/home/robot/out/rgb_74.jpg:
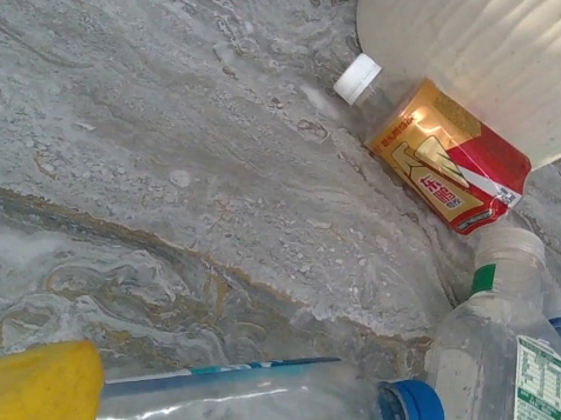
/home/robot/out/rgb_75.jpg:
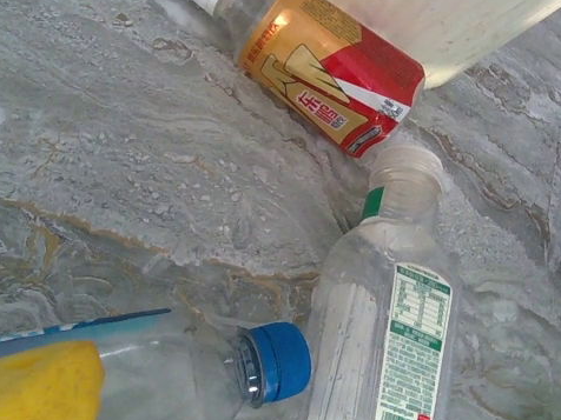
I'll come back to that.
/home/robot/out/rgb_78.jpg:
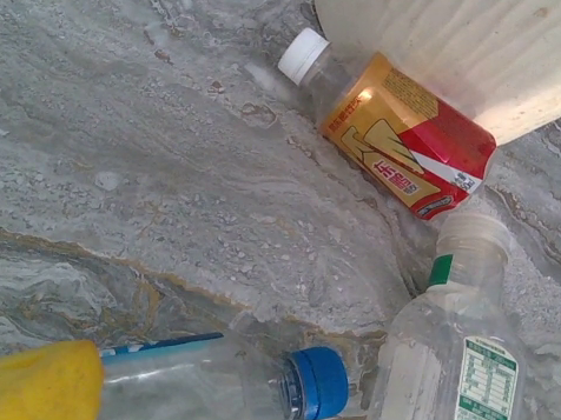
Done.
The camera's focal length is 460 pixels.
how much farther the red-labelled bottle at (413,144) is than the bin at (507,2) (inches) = 1.6
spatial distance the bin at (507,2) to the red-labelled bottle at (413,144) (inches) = 3.2
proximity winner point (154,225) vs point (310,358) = point (310,358)
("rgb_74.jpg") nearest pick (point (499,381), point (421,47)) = point (499,381)
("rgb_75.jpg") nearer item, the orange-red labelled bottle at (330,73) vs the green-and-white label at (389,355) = green-and-white label
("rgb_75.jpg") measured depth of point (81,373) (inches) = 3.6
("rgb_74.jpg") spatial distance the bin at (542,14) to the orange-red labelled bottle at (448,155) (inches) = 3.5
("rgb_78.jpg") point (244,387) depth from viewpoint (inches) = 9.0
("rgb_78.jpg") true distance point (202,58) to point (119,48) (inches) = 1.8
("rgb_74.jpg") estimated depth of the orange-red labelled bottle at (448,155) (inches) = 10.4
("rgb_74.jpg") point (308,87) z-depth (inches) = 12.2
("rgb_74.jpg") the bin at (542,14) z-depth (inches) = 8.9
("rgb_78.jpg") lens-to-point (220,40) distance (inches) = 11.3
